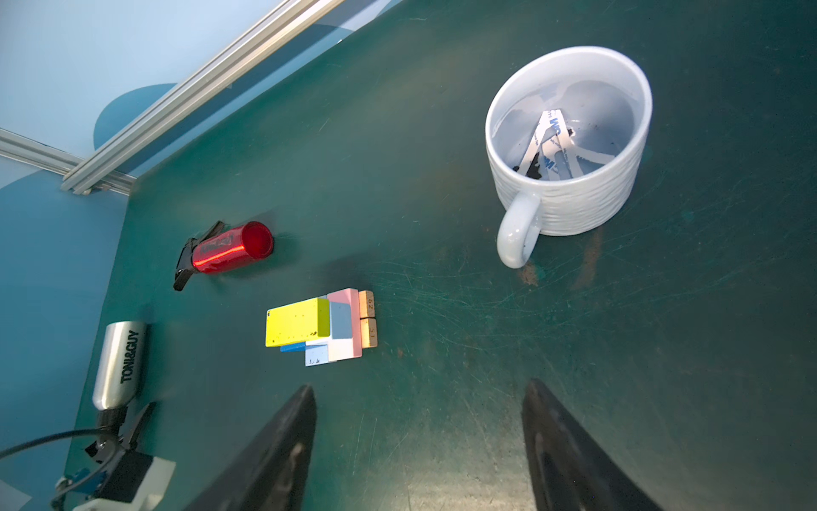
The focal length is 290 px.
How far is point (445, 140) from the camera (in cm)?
31.3
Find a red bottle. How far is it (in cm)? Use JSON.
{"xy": [230, 252], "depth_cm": 35.9}
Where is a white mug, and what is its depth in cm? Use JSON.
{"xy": [571, 145], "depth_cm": 23.9}
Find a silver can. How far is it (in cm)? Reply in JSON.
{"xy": [122, 363], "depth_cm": 42.5}
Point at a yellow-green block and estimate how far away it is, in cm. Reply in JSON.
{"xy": [298, 320], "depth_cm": 24.0}
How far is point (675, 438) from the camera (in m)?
0.178
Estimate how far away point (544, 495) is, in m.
0.082
